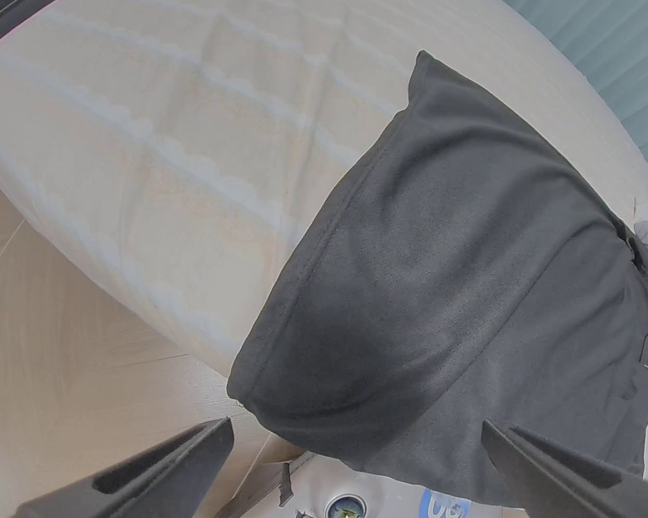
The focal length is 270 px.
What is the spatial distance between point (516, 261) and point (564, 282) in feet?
0.266

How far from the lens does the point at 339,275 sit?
0.524ft

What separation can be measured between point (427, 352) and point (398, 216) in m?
0.093

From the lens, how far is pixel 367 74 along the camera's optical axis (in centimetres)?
23.2

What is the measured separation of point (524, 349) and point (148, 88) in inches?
14.03

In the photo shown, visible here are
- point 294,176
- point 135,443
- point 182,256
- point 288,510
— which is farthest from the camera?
point 135,443

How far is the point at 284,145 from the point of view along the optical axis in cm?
18.2

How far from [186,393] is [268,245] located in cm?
47.2

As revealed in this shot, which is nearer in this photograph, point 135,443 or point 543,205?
point 543,205

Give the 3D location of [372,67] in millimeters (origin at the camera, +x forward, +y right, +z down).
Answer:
(239, 42, -190)

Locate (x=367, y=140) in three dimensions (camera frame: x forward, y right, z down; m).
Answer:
(0.201, 0.031, -0.092)

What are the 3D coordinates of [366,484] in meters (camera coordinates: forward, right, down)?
(0.254, 0.044, 0.266)

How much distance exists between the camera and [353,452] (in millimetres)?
143

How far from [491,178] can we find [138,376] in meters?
0.649

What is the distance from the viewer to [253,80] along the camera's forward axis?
196 millimetres

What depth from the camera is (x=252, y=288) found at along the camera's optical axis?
151 mm

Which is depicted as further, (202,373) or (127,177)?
(202,373)

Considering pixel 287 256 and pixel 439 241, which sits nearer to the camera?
pixel 287 256

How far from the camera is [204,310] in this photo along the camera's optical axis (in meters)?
0.145

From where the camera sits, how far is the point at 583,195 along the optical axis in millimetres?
284

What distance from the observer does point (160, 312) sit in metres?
0.149

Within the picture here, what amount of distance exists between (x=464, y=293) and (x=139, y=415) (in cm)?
60.0

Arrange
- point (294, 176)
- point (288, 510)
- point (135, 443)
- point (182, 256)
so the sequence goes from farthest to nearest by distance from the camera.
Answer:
1. point (135, 443)
2. point (288, 510)
3. point (294, 176)
4. point (182, 256)
